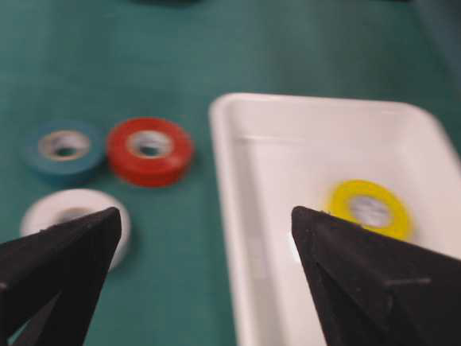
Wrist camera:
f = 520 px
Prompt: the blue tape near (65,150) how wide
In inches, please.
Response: Somewhere near 2.7 inches.

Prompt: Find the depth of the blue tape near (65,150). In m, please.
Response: About 0.461 meters.

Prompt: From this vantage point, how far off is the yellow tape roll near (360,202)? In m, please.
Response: It's 0.450 meters away.

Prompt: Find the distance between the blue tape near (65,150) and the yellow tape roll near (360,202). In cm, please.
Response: I'd say 26.4 centimeters.

